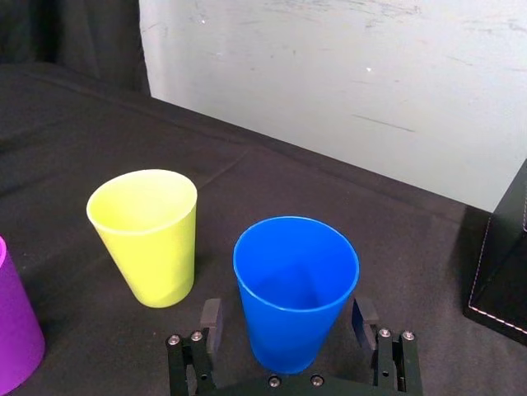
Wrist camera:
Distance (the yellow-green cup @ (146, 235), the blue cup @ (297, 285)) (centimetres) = 9.9
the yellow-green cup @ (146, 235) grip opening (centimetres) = 5.5
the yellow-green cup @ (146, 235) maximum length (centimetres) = 9.2
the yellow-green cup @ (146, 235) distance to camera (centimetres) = 17.4
